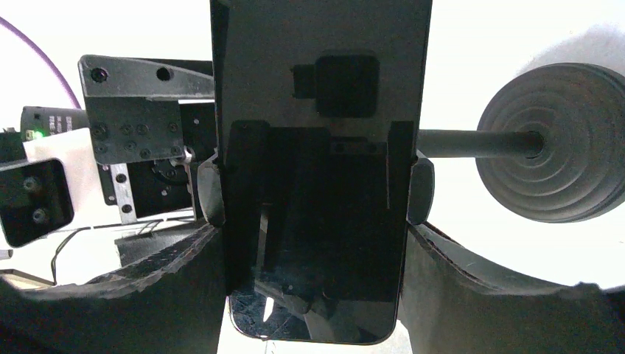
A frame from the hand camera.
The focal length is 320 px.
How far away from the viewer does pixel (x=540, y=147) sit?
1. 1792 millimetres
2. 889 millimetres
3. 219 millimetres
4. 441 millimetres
3
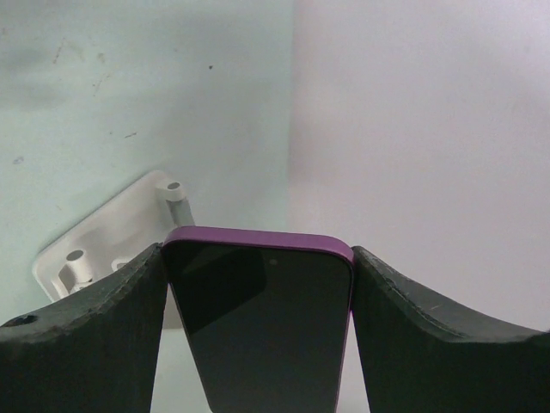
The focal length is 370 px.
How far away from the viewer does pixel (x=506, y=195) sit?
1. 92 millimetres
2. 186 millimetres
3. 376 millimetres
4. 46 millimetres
3
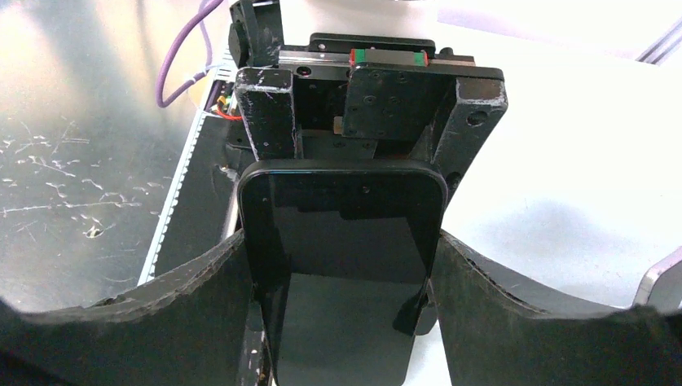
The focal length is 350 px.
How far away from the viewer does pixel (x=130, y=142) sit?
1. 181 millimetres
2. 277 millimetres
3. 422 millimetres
3
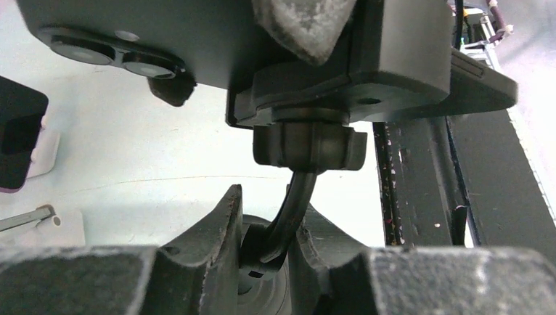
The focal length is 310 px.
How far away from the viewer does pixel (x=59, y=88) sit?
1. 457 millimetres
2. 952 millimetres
1
